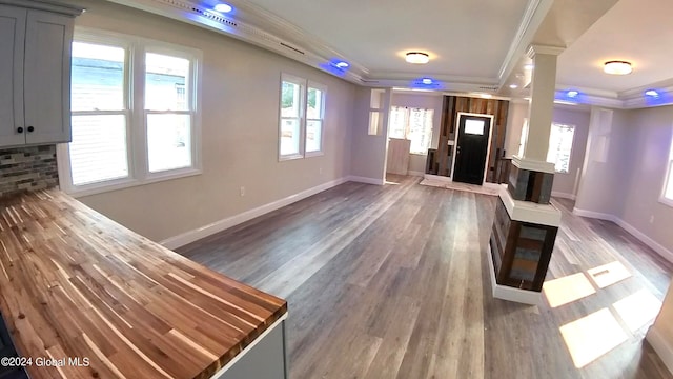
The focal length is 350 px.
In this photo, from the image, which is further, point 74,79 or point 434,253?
point 434,253

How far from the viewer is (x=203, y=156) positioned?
414 cm

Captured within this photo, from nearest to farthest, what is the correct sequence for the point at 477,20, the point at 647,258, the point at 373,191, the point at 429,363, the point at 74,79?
the point at 429,363 → the point at 74,79 → the point at 477,20 → the point at 647,258 → the point at 373,191

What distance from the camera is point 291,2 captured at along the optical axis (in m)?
3.36

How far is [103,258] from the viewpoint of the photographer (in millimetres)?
1414

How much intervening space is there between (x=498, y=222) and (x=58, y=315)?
13.1 feet

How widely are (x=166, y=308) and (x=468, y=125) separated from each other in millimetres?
10071

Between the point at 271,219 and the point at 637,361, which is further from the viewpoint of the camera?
the point at 271,219

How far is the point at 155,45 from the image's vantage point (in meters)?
3.39

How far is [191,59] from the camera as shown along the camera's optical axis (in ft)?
12.6

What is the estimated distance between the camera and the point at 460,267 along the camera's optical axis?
3.96 meters

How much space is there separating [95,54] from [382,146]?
649 centimetres

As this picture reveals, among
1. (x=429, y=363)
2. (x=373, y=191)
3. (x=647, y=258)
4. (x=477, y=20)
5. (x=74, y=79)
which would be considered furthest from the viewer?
(x=373, y=191)

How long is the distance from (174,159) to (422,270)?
2.99m

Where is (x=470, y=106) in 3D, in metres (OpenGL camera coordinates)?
(3.76, 2.32, -9.85)

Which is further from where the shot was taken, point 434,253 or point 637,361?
point 434,253

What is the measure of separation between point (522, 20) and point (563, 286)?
2.74 meters

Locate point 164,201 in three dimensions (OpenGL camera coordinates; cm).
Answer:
(-182, -13, -372)

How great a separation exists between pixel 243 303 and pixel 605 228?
7310mm

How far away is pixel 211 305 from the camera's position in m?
1.11

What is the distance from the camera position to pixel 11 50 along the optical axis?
6.41ft

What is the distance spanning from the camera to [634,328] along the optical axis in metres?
2.96

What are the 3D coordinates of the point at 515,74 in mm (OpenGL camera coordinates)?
(2392, 1536, -4684)
